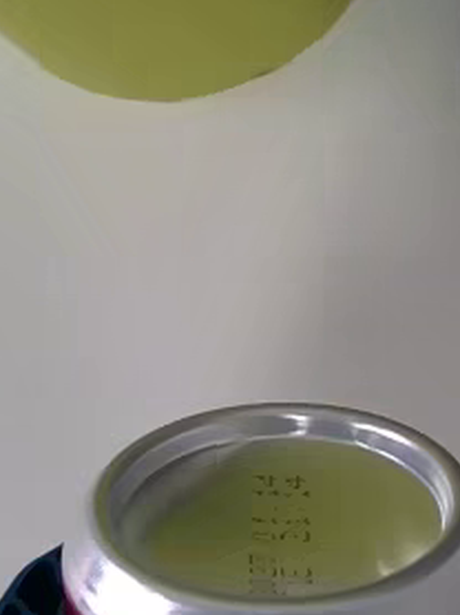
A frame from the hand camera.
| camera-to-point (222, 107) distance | 299 mm |
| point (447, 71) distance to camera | 284 mm |
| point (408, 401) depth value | 264 mm |
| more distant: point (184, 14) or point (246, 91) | point (246, 91) |
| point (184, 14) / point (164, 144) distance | 61 mm |
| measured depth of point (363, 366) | 270 mm |
